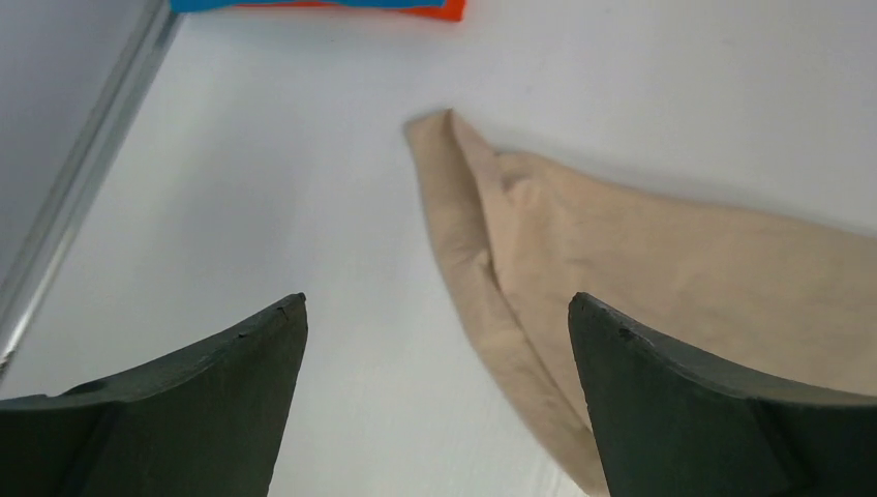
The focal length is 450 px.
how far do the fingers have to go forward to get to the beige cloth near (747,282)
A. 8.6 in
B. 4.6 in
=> B
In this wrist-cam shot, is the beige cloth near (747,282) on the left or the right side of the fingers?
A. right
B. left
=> A
